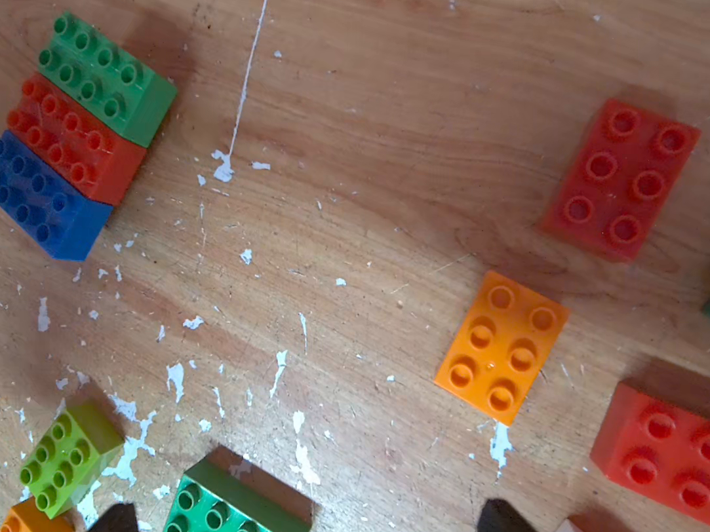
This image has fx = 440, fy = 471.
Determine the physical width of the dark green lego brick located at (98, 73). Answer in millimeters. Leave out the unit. 31
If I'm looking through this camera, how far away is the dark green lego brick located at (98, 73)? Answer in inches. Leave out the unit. 8.2
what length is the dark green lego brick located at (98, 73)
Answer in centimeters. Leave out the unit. 6.5
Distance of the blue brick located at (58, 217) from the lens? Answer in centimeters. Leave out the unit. 21.2
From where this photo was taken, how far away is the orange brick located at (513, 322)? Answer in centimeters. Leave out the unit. 17.0
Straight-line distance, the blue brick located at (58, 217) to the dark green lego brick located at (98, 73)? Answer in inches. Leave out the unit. 2.6
